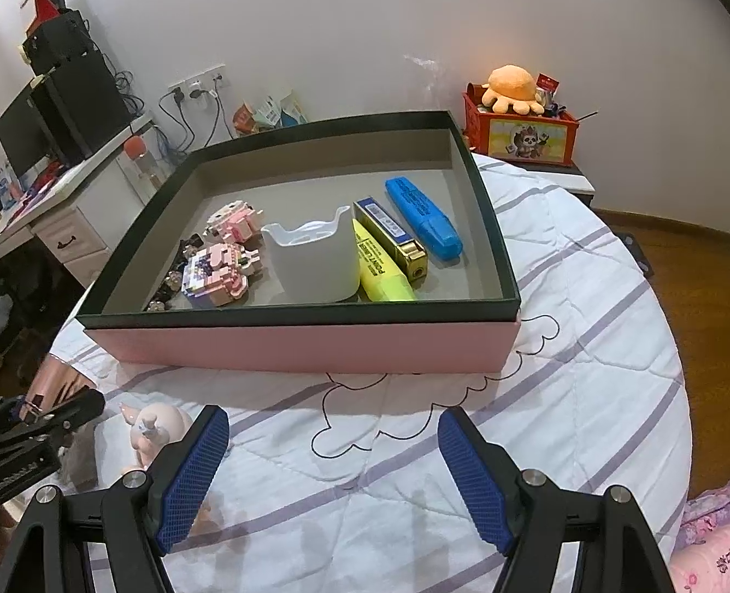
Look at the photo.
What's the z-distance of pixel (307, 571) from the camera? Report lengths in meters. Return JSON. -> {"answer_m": 0.12}
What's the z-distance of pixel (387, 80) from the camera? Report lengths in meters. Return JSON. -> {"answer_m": 0.94}
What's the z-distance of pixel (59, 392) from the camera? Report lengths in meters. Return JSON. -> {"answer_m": 0.14}
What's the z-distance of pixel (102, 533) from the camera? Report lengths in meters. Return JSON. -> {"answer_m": 0.05}
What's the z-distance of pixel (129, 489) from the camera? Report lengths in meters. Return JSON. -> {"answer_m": 0.06}
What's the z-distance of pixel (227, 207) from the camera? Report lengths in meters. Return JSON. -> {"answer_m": 0.27}
